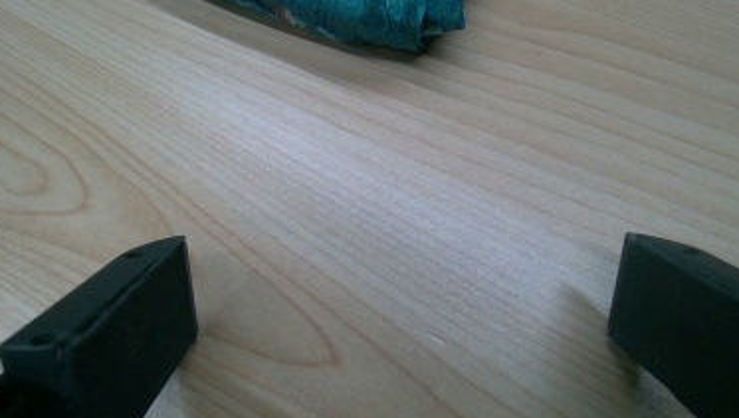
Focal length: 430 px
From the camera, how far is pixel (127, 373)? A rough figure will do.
about 6 centimetres
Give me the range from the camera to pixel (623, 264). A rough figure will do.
about 8 centimetres
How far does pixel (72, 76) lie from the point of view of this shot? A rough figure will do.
about 13 centimetres
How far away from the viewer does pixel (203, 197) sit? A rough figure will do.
about 11 centimetres
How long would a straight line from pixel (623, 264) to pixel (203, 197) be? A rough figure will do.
about 10 centimetres
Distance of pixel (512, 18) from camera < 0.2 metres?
yes
